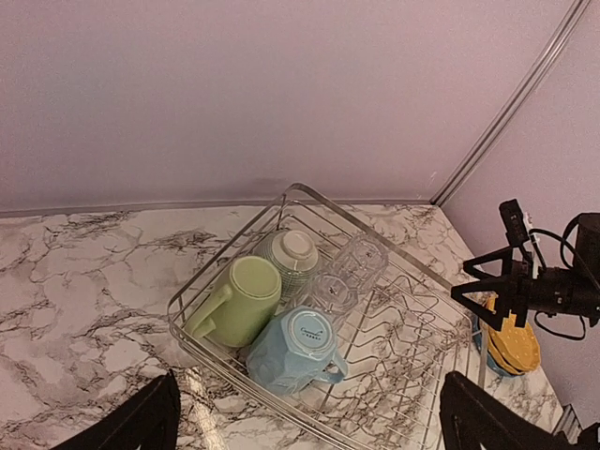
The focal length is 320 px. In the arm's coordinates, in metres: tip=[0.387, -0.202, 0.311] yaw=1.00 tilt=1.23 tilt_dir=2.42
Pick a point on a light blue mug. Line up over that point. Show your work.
Light blue mug: pixel (292, 352)
Spot straight below the gripper: (206, 448)
Gap right in the picture ≈ 0.055 m
Gap up in the picture ≈ 0.089 m
Picture right, in the arm's axes = (cos(yaw), sin(yaw)) = (cos(1.00), sin(1.00)) = (0.540, 0.841)
Picture up, in the arm's axes = (-sin(yaw), cos(yaw)) = (-0.841, 0.540)
Move = gap right × picture right + gap up × picture up = 0.055 × (0.540, 0.841) + 0.089 × (-0.841, 0.540) = (-0.045, 0.094) m
New position = tip + move = (0.387, -0.202) + (-0.045, 0.094) = (0.342, -0.108) m
Distance to move = √((-0.045)² + 0.094²) = 0.104 m
Lined up already (within 0.02 m)? 0.104 ≥ 0.02, so no
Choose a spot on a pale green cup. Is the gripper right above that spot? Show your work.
Pale green cup: pixel (240, 305)
Spot straight below the gripper: (206, 448)
Gap right in the picture ≈ 0.003 m
Gap up in the picture ≈ 0.138 m
Picture right, in the arm's axes = (cos(yaw), sin(yaw)) = (cos(1.00), sin(1.00)) = (0.540, 0.841)
Picture up, in the arm's axes = (-sin(yaw), cos(yaw)) = (-0.841, 0.540)
Move = gap right × picture right + gap up × picture up = 0.003 × (0.540, 0.841) + 0.138 × (-0.841, 0.540) = (-0.114, 0.077) m
New position = tip + move = (0.387, -0.202) + (-0.114, 0.077) = (0.273, -0.125) m
Distance to move = √((-0.114)² + 0.077²) = 0.138 m
Lined up (within 0.02 m)? 0.138 ≥ 0.02, so no
